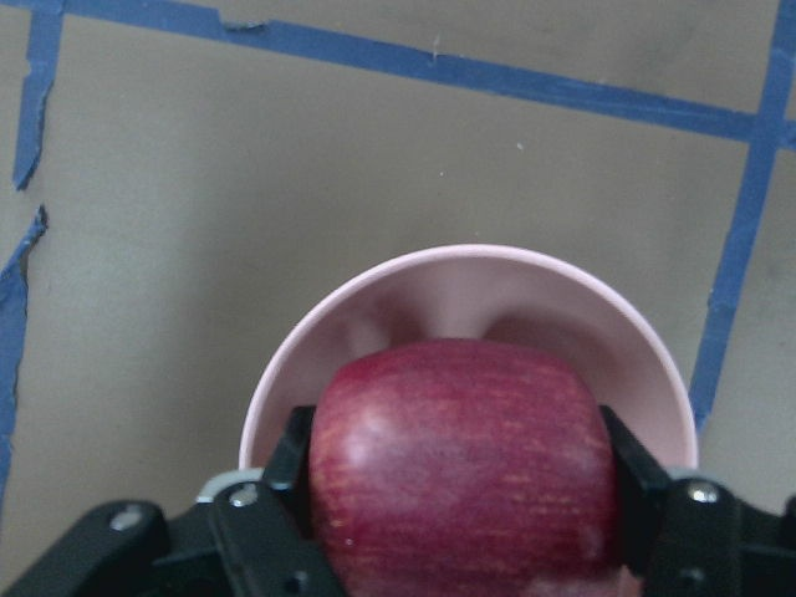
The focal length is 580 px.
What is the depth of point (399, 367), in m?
0.138
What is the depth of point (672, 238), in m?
0.202
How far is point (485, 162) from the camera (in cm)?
19.6
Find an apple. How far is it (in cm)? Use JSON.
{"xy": [463, 475], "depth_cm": 12.0}
